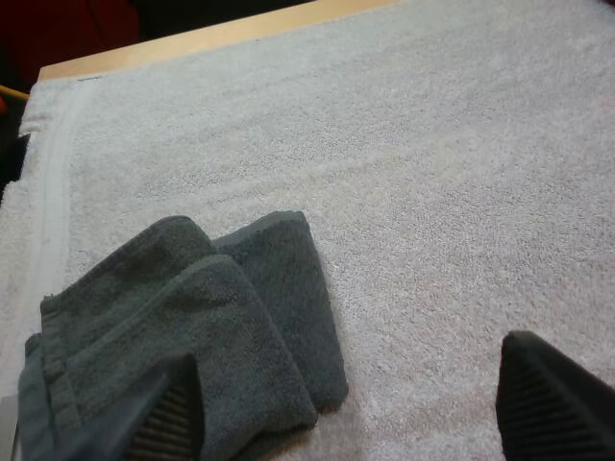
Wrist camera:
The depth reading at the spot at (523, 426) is 94 millimeters.
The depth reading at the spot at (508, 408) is 100 millimeters.
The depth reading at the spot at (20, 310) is 347 millimeters.
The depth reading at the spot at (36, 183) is 429 millimeters.
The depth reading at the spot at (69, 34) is 863 millimeters.
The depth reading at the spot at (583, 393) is 81 millimeters.
